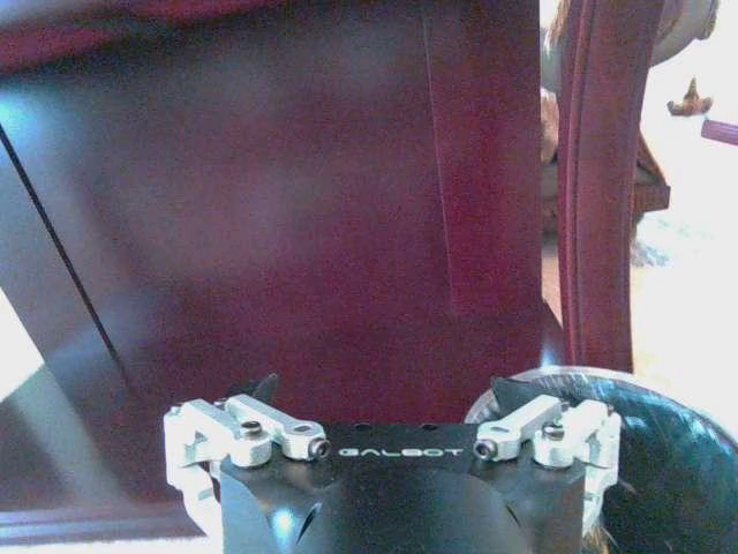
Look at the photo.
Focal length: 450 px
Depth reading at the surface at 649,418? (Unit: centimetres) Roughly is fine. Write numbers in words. Forty-three centimetres
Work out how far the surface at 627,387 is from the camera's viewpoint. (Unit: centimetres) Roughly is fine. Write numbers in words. Forty-four centimetres
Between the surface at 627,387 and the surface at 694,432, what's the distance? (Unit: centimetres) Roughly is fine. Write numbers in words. Seven centimetres
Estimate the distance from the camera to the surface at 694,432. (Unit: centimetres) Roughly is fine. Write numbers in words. Thirty-nine centimetres
